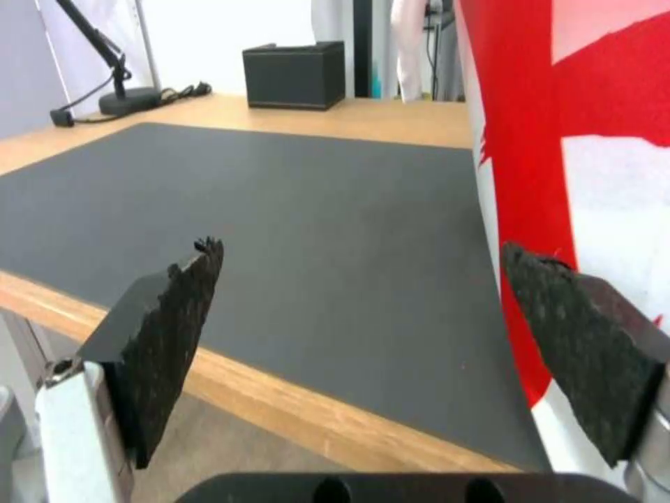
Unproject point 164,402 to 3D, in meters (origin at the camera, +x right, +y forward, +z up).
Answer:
(-0.043, 0.085, -0.028)

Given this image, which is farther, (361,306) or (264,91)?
(264,91)

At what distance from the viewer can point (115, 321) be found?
0.08 m

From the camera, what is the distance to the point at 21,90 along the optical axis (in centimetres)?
104.6

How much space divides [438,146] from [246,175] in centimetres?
30.1

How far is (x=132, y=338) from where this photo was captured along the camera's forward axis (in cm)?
7.4

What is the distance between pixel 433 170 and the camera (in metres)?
0.47

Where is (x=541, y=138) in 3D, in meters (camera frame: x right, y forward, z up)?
(0.096, 0.158, 0.040)

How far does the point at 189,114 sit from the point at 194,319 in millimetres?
798

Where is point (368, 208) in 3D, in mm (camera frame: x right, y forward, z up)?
(38, 402, 38)

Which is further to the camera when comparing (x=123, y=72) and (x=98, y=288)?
(x=123, y=72)

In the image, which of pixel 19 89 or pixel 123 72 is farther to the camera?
pixel 19 89

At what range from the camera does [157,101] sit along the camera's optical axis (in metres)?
0.88

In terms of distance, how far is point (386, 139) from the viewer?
579 mm

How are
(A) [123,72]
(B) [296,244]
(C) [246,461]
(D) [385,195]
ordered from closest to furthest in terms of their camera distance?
(B) [296,244], (D) [385,195], (A) [123,72], (C) [246,461]

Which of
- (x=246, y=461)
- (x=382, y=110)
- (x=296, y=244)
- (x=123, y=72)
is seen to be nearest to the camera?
(x=296, y=244)

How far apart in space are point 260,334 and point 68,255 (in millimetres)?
256

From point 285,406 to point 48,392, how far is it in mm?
172

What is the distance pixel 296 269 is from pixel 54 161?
55.0 cm

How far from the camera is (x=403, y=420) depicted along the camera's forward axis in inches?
8.19

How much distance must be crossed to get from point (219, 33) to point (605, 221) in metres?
0.99

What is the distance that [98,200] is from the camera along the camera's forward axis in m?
0.46

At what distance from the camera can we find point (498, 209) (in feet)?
0.63
